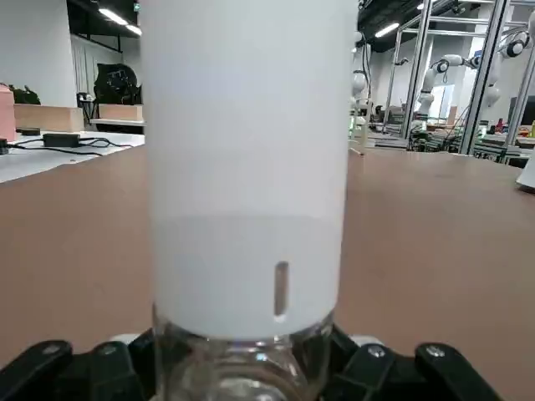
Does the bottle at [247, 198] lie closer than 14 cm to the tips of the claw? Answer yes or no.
Yes
